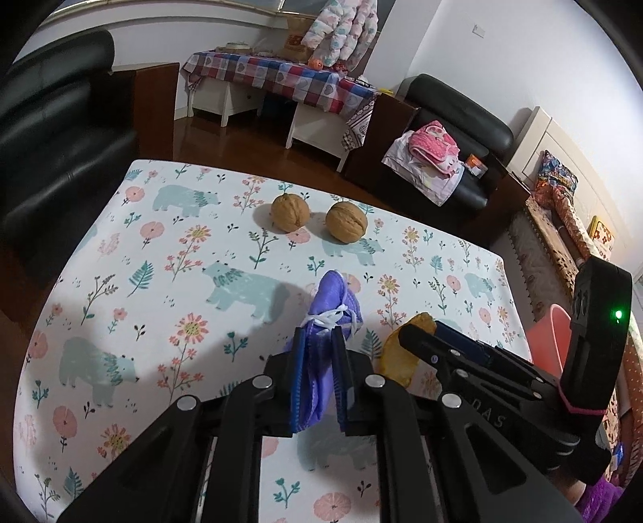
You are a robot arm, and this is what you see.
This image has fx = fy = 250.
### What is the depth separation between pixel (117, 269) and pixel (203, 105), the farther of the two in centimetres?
118.7 centimeters, approximately.

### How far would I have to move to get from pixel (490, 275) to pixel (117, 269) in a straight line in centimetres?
The distance is about 42.4 centimeters.

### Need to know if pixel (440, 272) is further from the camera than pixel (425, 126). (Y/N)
N

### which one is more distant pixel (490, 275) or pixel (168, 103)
Pixel (168, 103), it's more distant.

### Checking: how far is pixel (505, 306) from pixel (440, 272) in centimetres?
Somewhere around 12.2 centimeters.

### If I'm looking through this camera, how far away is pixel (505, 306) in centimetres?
Looks like 26.2 centimeters.

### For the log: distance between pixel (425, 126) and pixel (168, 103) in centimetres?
About 129.0 centimeters apart.

